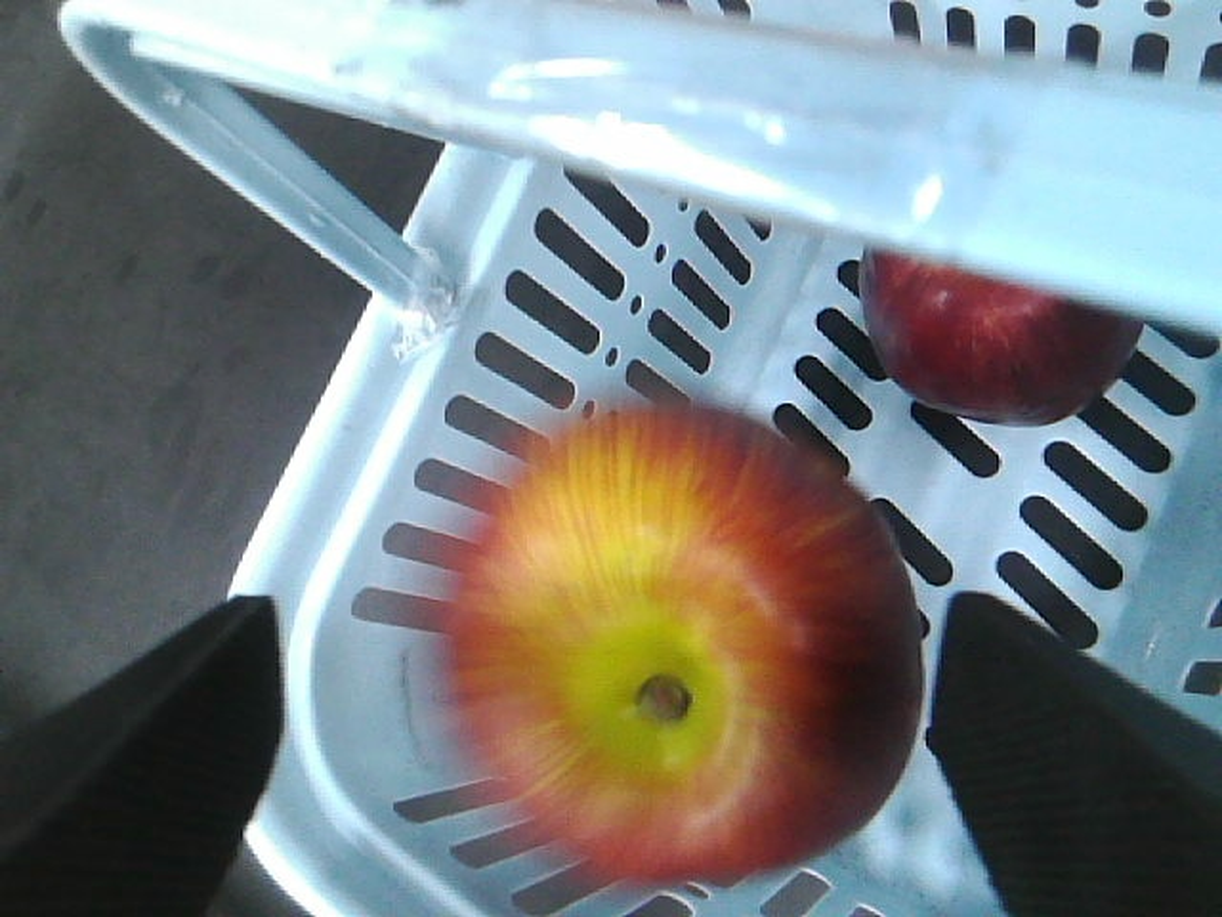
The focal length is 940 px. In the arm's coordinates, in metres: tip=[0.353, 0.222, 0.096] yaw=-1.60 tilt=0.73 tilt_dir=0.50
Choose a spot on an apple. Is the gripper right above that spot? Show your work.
Apple: at (678, 698)
Going straight down, the gripper lands at: (674, 667)
Gap right in the image ~ -0.001 m
Gap up in the image ~ -0.004 m
Image right, in the arm's axes = (cos(yaw), sin(yaw)) = (cos(-1.60), sin(-1.60)) = (-0.029, -1.000)
Image up, in the arm's axes = (-sin(yaw), cos(yaw)) = (1.000, -0.029)
Move = gap right * image right + gap up * image up = -0.001 * (-0.029, -1.000) + (-0.004) * (1.000, -0.029) = (-0.004, 0.001) m
Target = tip + move = (0.353, 0.222) + (-0.004, 0.001) = (0.349, 0.223) m
Length of the move = sqrt((-0.004)**2 + 0.001**2) = 0.004 m
Lined up (within 0.02 m)? 0.004 < 0.02, so yes
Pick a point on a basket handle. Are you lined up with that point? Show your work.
Basket handle: at (764, 115)
Going straight down, the gripper lands at: (674, 667)
Gap right in the image ~ 0.031 m
Gap up in the image ~ 0.047 m
Image right, in the arm's axes = (cos(yaw), sin(yaw)) = (cos(-1.60), sin(-1.60)) = (-0.029, -1.000)
Image up, in the arm's axes = (-sin(yaw), cos(yaw)) = (1.000, -0.029)
Move = gap right * image right + gap up * image up = 0.031 * (-0.029, -1.000) + 0.047 * (1.000, -0.029) = (0.046, -0.032) m
Target = tip + move = (0.353, 0.222) + (0.046, -0.032) = (0.399, 0.190) m
Length of the move = sqrt(0.046**2 + (-0.032)**2) = 0.056 m
Lined up (within 0.02 m)? 0.056 >= 0.02, so no
